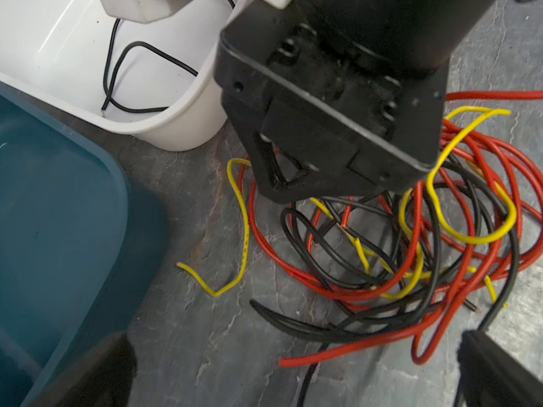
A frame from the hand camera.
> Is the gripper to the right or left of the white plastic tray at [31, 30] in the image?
Right.
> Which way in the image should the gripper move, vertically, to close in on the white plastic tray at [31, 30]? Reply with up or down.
Up.
